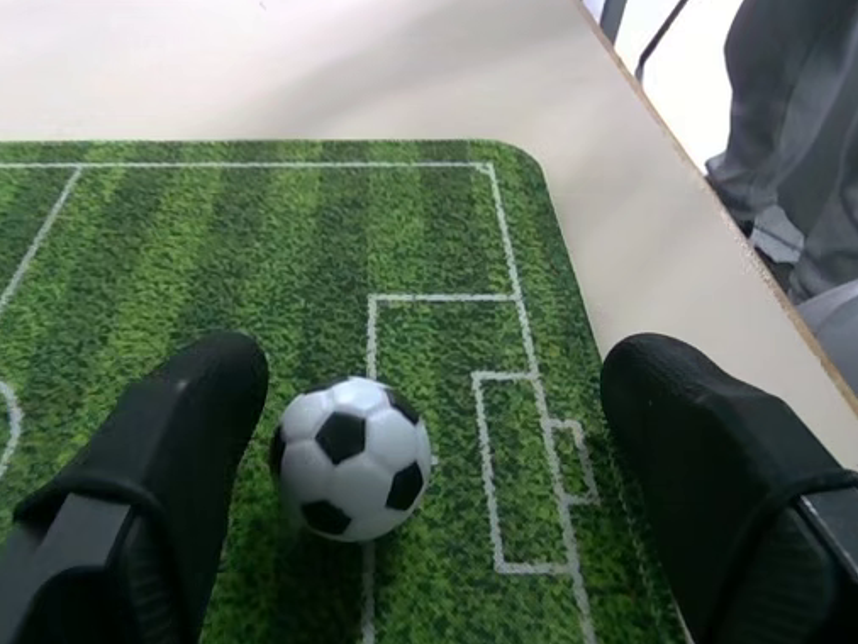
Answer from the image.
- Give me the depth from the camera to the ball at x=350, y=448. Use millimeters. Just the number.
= 92
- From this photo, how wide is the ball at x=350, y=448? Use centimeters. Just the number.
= 2.3
